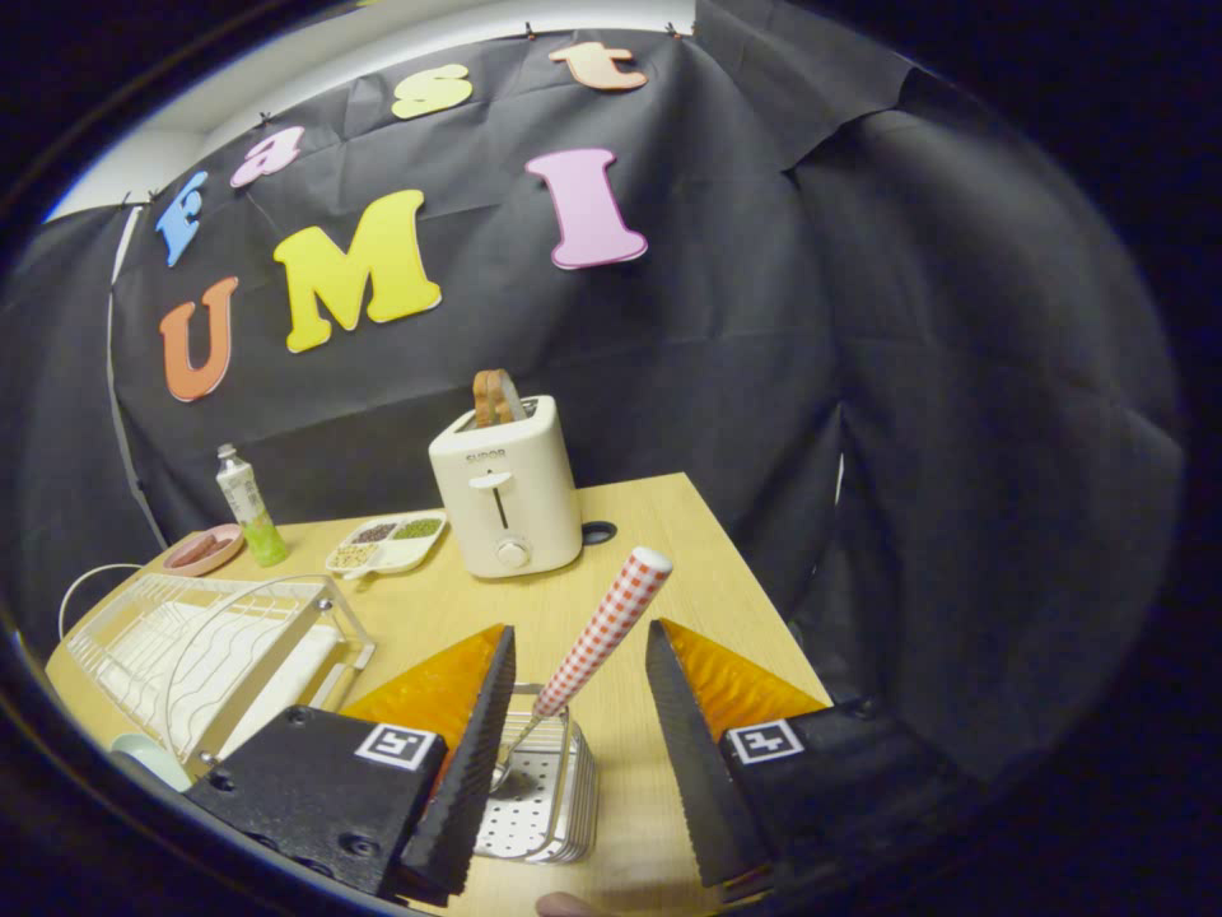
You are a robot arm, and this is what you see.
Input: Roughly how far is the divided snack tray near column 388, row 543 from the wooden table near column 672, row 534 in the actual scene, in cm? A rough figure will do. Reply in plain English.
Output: The divided snack tray near column 388, row 543 and the wooden table near column 672, row 534 sit about 38 centimeters from each other.
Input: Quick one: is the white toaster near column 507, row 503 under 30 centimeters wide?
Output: yep
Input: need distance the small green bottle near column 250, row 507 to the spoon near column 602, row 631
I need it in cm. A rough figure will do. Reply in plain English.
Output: Taking depth into account, the small green bottle near column 250, row 507 and the spoon near column 602, row 631 are 62 centimeters apart.
